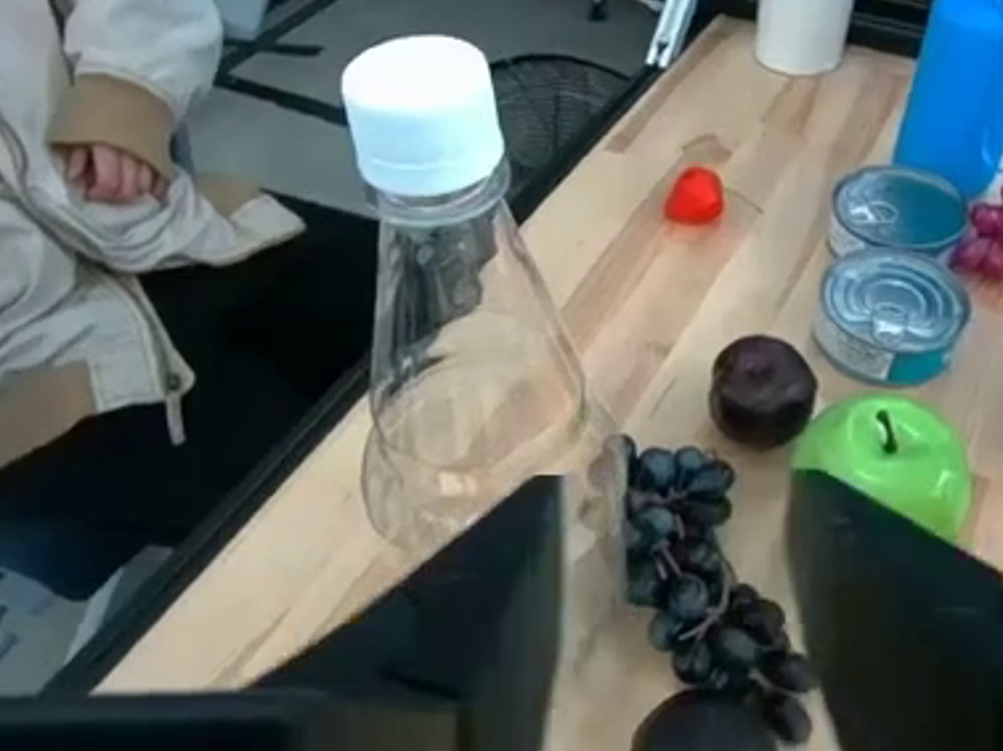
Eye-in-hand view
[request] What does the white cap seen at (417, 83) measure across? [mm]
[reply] 29 millimetres
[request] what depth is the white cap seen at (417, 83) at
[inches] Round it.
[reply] 7 inches
